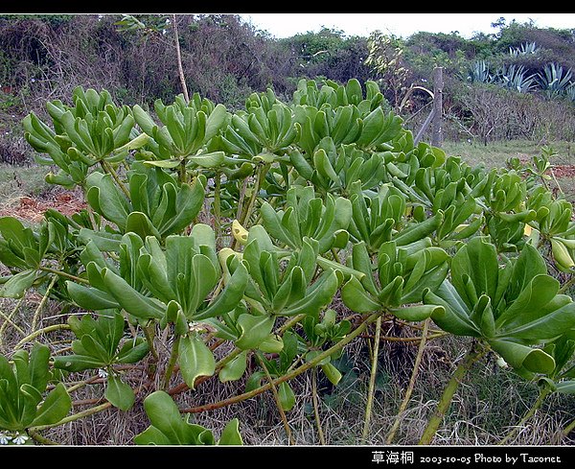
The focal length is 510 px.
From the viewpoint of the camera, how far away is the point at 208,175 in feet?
5.76

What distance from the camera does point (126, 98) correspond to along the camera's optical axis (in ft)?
32.6

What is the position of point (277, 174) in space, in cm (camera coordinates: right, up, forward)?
(-4, 24, 200)

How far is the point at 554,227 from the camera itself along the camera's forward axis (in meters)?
1.69

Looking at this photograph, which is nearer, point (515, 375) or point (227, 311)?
point (227, 311)

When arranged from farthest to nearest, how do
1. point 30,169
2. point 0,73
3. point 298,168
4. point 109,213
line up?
point 0,73, point 30,169, point 298,168, point 109,213

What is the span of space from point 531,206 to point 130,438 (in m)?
1.65

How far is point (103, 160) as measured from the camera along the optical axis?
1.51m

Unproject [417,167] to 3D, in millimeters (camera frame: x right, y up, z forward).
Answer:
(440, 227, 1712)

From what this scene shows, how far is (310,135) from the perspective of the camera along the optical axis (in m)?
1.55

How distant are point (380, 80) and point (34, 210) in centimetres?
773

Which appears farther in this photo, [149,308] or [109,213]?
[109,213]

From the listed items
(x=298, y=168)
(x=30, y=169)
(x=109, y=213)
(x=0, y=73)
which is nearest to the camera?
(x=109, y=213)

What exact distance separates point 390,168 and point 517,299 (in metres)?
0.80

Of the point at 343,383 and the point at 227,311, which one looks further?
the point at 343,383

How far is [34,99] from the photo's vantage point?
9.31 metres

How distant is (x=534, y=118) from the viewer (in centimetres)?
1127

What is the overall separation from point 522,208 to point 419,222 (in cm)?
80

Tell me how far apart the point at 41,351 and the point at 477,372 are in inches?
71.9

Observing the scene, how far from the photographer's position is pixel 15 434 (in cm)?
115

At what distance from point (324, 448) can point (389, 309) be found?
32 cm

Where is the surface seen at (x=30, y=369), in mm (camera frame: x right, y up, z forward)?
(-597, -313, 1173)

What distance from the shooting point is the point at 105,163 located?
1534 mm
